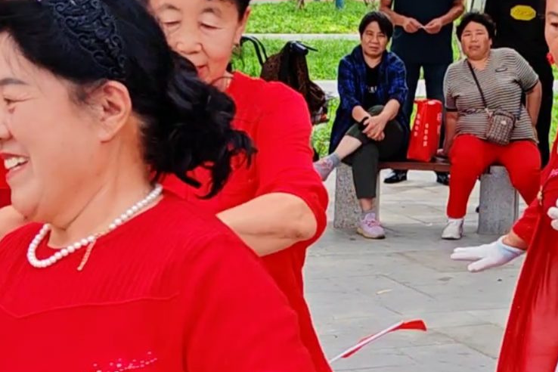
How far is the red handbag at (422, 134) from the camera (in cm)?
1092.2
